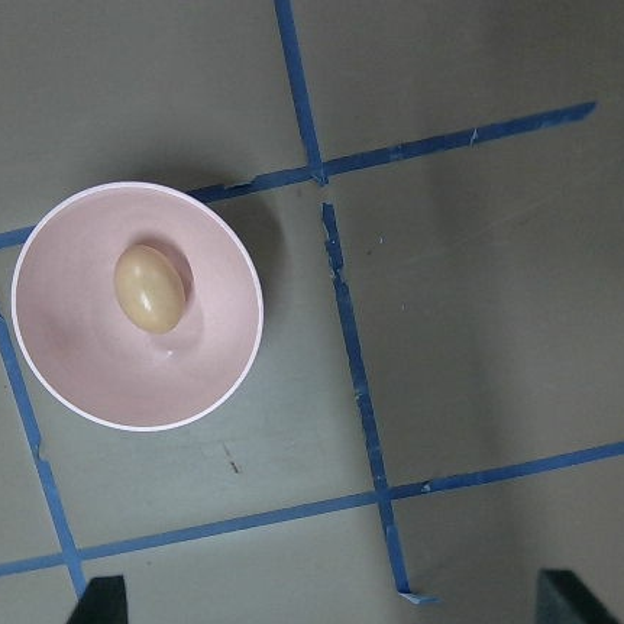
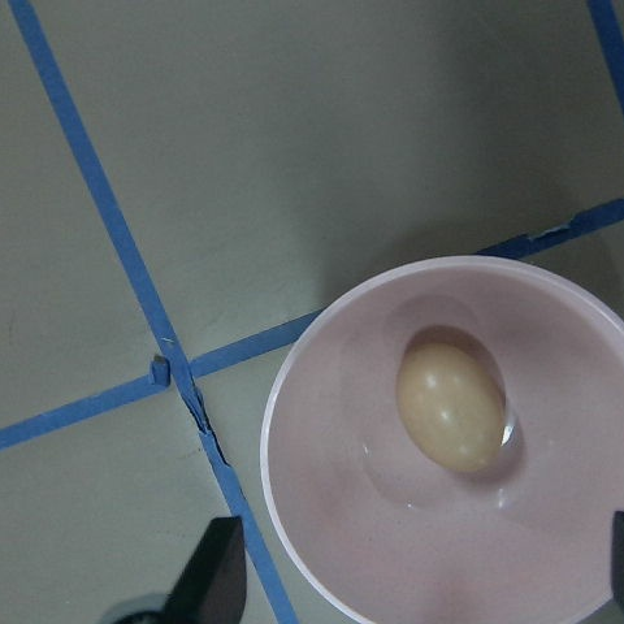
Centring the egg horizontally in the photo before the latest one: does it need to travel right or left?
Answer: right
